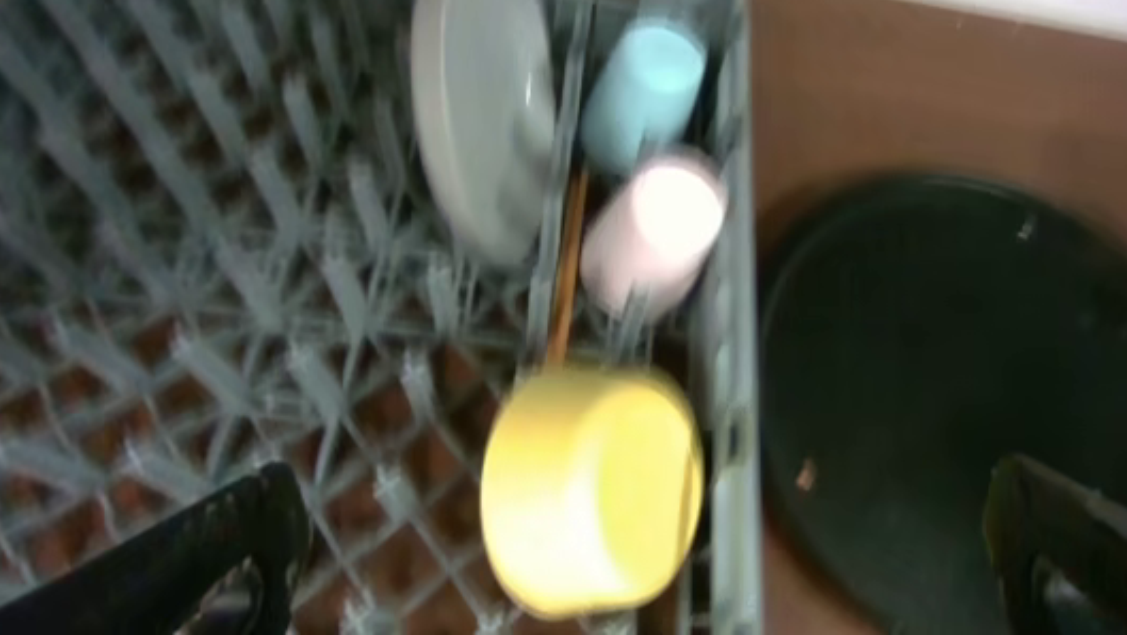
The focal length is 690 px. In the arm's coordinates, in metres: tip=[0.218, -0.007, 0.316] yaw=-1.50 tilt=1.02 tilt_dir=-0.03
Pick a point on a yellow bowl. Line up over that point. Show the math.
Yellow bowl: at (591, 484)
Going straight down, the gripper lands at: (552, 628)
Error right in the image ≈ 0.008 m
Error up in the image ≈ 0.049 m
Image right, in the arm's axes = (cos(yaw), sin(yaw)) = (cos(-1.50), sin(-1.50)) = (0.071, -0.997)
Image up, in the arm's axes = (-sin(yaw), cos(yaw)) = (0.997, 0.071)
Move = error right × image right + error up × image up = 0.008 × (0.071, -0.997) + 0.049 × (0.997, 0.071) = (0.049, -0.004) m
Target = tip + move = (0.218, -0.007) + (0.049, -0.004) = (0.267, -0.011) m
Length of the move = √(0.049² + (-0.004)²) = 0.049 m
Already lined up (within 0.02 m)? 0.049 ≥ 0.02, so no
